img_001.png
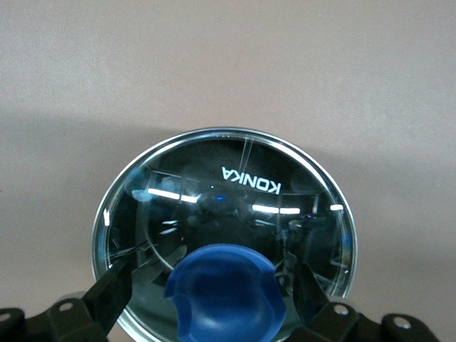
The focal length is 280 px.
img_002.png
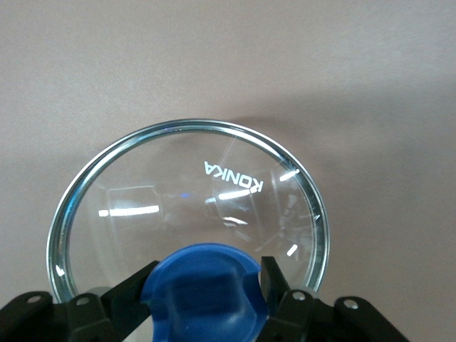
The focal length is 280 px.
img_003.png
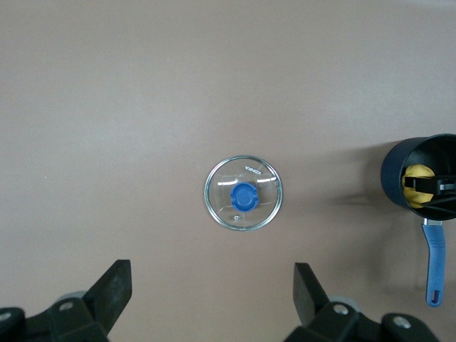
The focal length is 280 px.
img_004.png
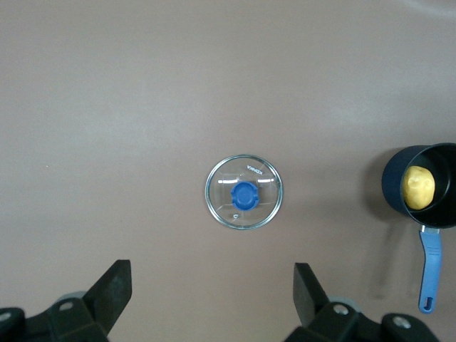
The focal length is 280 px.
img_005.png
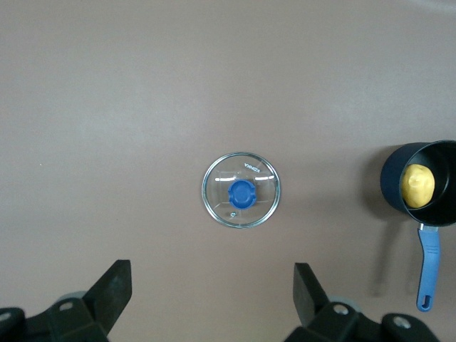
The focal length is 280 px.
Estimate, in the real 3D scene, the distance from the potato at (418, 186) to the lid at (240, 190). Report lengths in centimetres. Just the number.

35.4

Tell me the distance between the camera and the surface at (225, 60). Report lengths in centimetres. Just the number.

58.3

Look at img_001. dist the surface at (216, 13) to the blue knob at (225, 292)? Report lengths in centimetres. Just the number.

21.7

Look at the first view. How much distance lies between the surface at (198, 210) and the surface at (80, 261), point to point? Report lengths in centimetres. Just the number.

17.3

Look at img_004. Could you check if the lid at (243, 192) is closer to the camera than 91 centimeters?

yes

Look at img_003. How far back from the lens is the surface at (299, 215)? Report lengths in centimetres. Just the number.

62.7

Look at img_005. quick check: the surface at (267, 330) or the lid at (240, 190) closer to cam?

lid at (240, 190)

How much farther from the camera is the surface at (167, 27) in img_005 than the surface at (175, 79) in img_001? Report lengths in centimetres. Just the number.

33.5

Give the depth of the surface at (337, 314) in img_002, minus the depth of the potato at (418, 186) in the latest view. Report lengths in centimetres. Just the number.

-44.6

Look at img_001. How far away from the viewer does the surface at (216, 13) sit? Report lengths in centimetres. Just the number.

23.1

